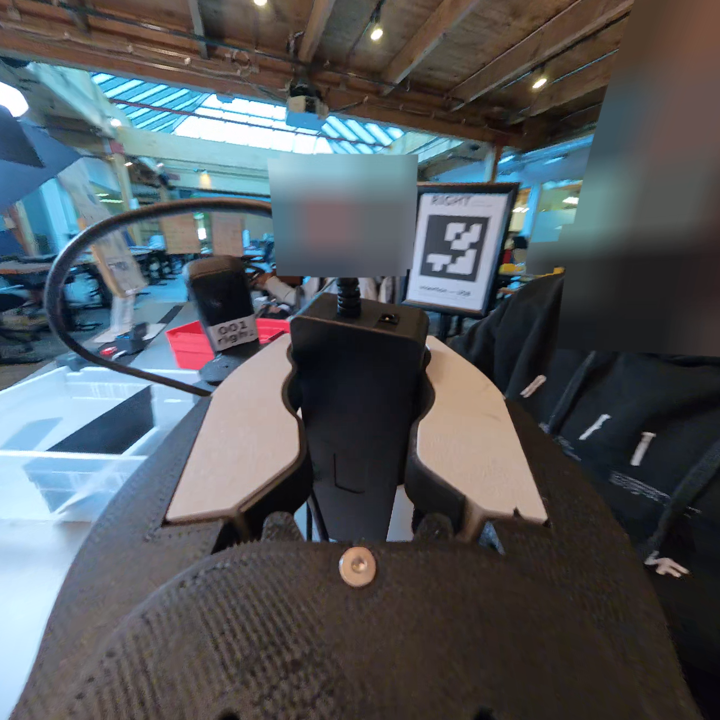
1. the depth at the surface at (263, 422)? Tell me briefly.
The surface at (263, 422) appears at a camera distance of 8.3 cm.
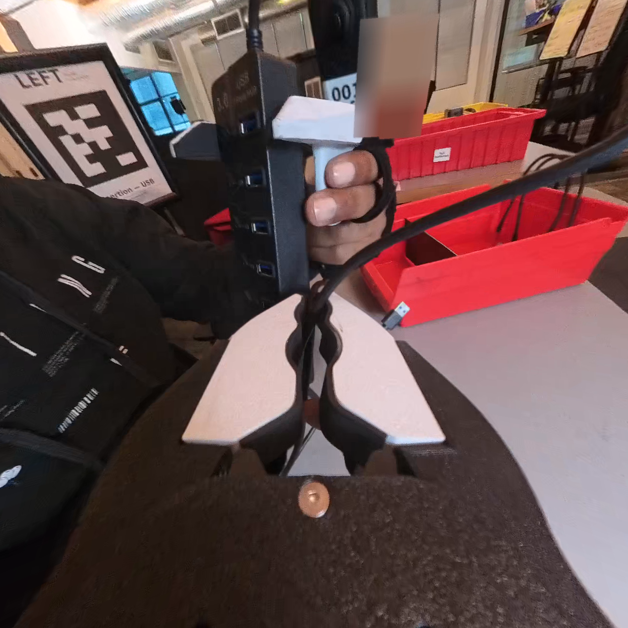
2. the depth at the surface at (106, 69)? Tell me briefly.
The surface at (106, 69) appears at a camera distance of 55.2 cm.
